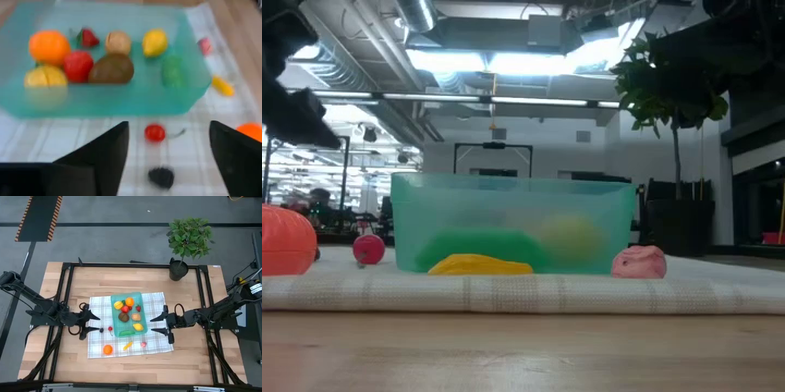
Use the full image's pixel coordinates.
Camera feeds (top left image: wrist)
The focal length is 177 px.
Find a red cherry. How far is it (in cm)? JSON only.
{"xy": [154, 132], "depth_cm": 20.8}
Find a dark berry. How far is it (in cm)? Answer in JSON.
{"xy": [161, 175], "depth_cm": 18.2}
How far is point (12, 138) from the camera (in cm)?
20.6
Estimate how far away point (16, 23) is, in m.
0.244
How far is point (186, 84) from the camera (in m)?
0.252
